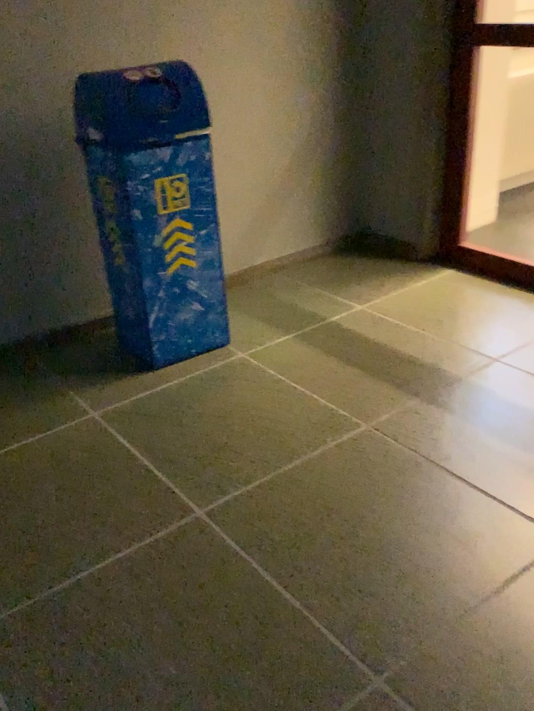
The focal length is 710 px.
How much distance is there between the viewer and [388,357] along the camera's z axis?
2.83 meters

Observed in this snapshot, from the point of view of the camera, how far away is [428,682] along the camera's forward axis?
152cm

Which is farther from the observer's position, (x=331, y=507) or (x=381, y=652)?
(x=331, y=507)

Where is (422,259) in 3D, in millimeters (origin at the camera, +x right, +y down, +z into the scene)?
(808, -500, 3755)

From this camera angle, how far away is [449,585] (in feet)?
5.80

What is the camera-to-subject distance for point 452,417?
243 centimetres

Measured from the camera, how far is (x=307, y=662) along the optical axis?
1.59 meters

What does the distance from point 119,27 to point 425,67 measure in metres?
1.43

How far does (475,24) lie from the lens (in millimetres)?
3196

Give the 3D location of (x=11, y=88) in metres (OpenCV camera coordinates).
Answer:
(-0.96, -1.01, 2.68)

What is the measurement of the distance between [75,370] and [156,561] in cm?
121

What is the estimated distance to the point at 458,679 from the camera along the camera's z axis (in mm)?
1523

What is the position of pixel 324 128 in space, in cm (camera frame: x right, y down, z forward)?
(29, -116, 367)

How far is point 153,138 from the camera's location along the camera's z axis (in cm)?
251

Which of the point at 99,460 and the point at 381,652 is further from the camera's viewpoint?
the point at 99,460

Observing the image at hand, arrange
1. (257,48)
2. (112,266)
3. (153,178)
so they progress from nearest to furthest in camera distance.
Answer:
(153,178), (112,266), (257,48)

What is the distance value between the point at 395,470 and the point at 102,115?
1.54 m

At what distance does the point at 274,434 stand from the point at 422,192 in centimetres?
181

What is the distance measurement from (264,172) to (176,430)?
1.61 meters

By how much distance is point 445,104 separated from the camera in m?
3.40

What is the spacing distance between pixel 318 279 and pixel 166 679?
7.83 feet

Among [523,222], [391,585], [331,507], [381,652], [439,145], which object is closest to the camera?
[381,652]
